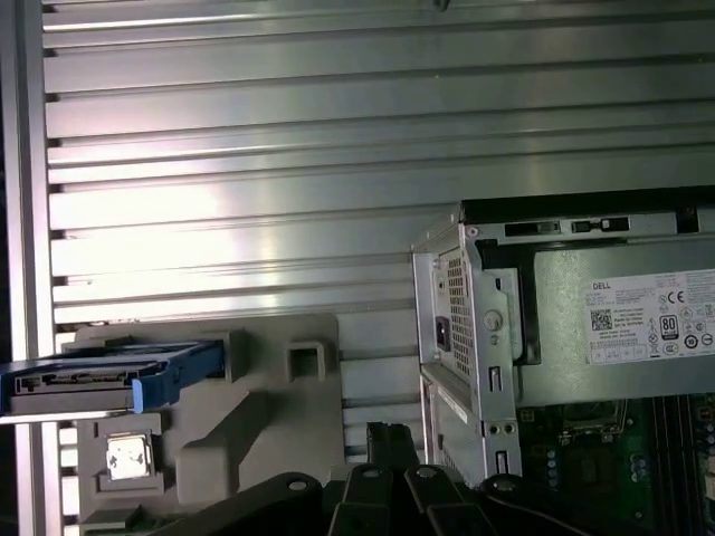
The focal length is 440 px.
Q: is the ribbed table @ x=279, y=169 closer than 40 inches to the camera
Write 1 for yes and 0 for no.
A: 1
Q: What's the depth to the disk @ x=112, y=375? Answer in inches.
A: ~8.5 inches
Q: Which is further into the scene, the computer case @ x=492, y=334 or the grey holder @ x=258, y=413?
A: the grey holder
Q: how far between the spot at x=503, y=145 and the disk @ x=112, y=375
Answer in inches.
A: ~13.3 inches
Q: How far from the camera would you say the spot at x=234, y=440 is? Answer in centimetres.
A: ~24.8 centimetres
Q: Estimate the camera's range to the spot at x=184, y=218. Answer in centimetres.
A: ~37.5 centimetres
